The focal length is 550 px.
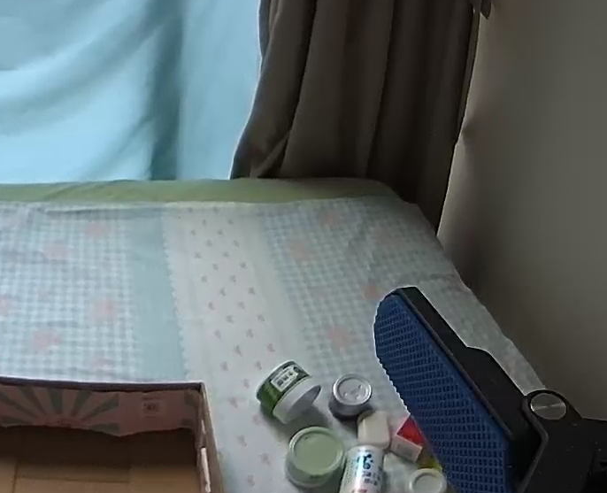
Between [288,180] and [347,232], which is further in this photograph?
[288,180]

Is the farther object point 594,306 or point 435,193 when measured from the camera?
point 435,193

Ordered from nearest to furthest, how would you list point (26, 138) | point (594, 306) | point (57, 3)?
point (594, 306), point (57, 3), point (26, 138)

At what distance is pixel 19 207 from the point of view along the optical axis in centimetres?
92.4

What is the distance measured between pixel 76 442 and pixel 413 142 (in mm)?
948

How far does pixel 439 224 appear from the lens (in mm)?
1321

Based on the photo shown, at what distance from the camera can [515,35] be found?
978 mm

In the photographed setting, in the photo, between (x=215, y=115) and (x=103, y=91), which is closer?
(x=103, y=91)

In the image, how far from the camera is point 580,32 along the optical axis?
0.816 m

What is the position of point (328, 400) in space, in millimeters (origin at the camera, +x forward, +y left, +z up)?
(737, -43, -212)

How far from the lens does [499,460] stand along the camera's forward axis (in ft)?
0.272

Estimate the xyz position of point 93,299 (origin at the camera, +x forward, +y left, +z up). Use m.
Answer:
(0.804, 0.320, -0.090)

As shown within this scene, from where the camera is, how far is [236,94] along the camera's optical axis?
124.0cm

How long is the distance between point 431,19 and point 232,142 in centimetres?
56.0

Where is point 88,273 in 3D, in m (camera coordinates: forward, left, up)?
(0.844, 0.347, -0.050)

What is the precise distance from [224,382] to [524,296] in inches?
25.02

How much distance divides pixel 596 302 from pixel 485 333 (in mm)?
210

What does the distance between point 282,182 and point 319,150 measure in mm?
109

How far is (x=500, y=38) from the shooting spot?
1.022 meters

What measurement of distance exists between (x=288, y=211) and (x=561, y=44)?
0.611 metres

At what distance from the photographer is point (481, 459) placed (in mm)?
88

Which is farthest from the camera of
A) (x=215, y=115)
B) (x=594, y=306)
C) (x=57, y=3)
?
(x=215, y=115)

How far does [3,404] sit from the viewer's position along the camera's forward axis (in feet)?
1.856
